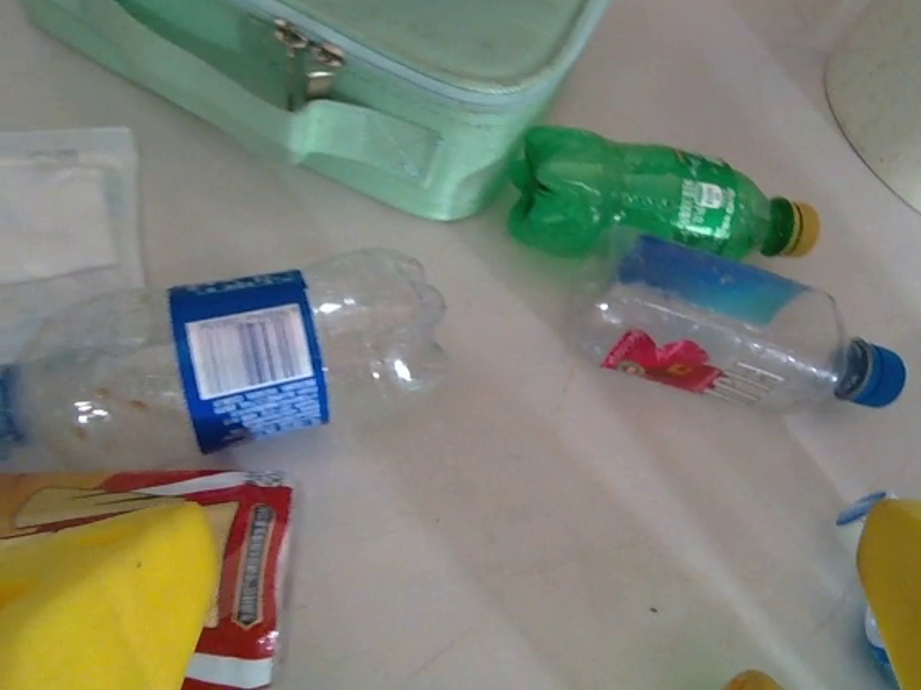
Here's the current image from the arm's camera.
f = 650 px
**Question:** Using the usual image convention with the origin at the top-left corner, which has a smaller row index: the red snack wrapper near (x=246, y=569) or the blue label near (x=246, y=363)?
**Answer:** the blue label

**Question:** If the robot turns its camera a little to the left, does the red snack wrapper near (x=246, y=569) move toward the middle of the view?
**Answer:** yes

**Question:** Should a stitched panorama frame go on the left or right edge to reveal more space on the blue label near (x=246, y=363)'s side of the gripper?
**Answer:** left

